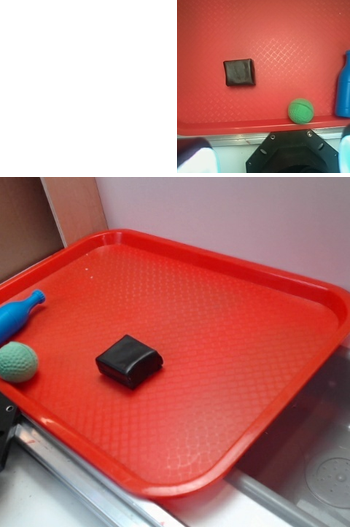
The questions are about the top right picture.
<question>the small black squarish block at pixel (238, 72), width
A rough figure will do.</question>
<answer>2 in</answer>
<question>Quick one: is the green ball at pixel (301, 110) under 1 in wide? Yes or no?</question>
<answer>no</answer>
